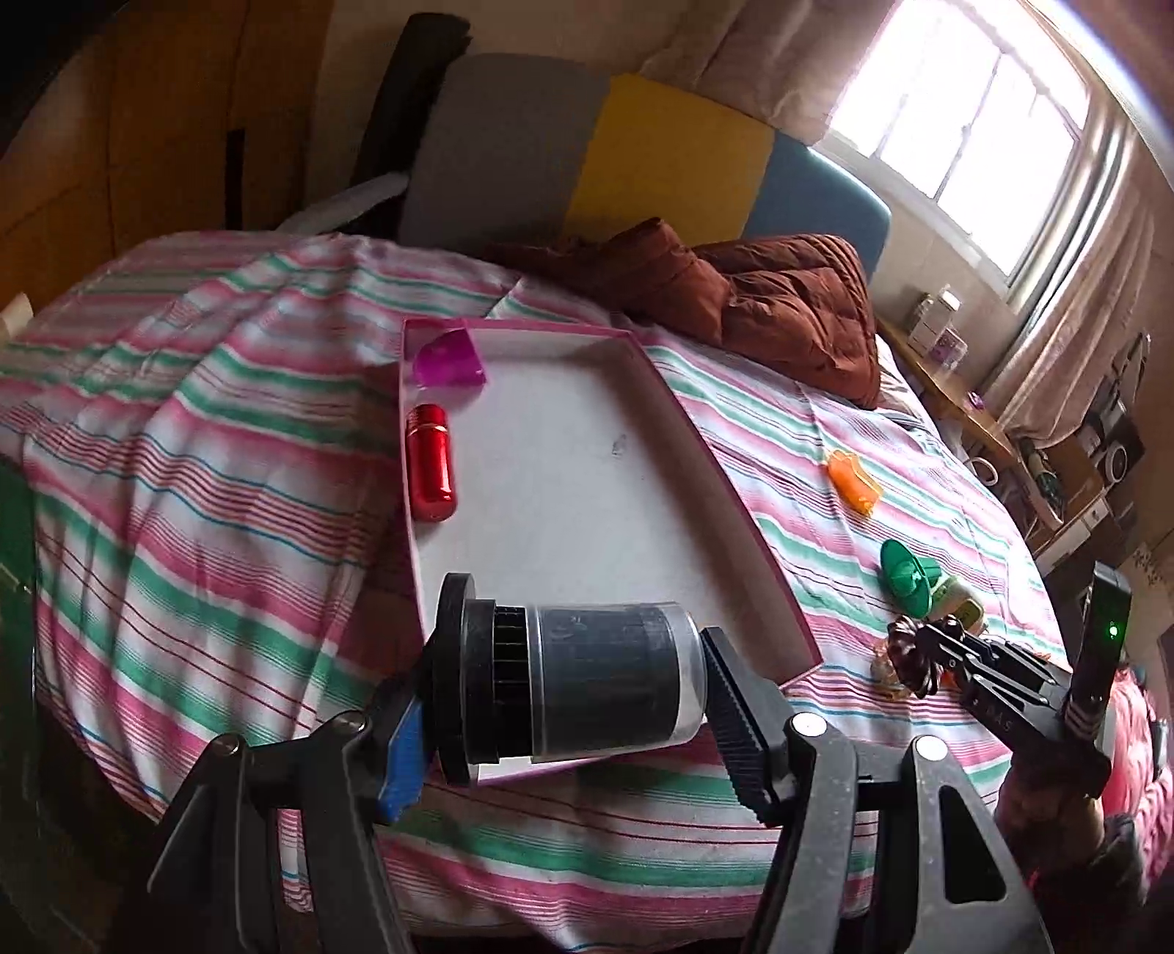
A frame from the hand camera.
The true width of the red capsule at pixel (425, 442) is 0.9 in.
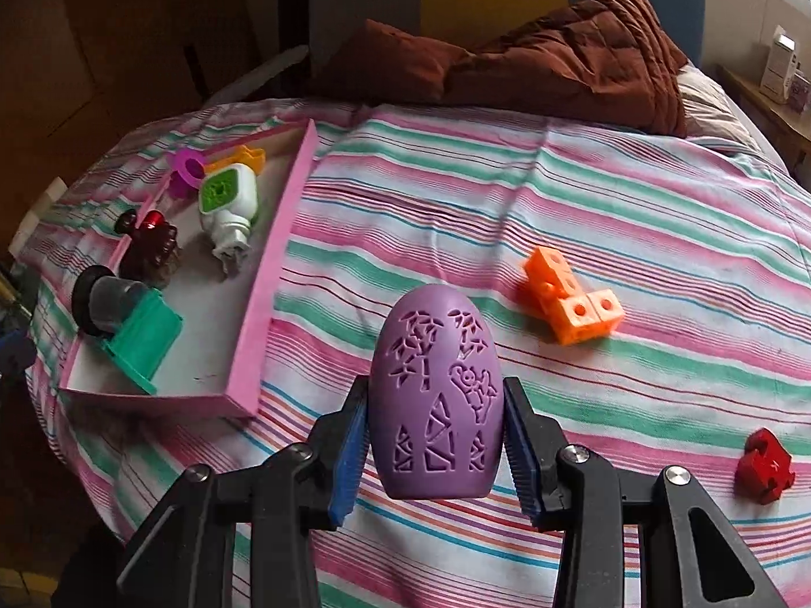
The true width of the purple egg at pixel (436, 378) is 1.6 in.
